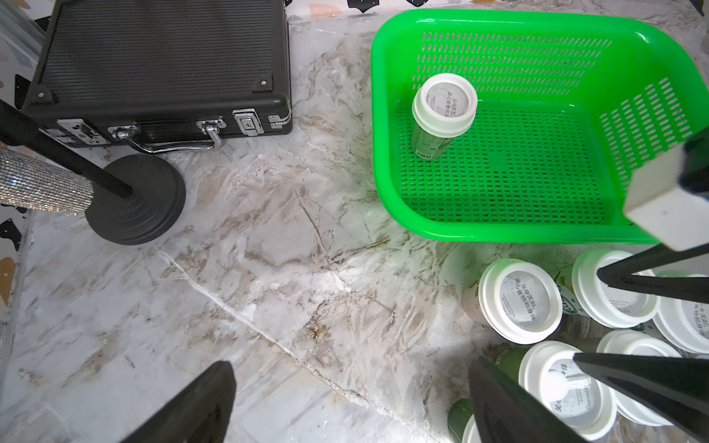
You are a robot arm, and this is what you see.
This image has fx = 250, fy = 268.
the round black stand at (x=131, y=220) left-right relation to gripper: left
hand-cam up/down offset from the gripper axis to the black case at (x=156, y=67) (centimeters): up 11.6
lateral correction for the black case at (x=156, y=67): left
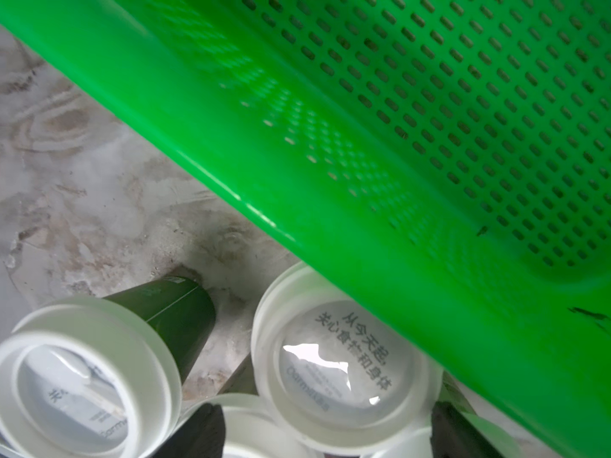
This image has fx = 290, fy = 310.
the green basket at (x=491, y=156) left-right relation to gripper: right
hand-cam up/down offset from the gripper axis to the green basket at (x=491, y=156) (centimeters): up 6.4
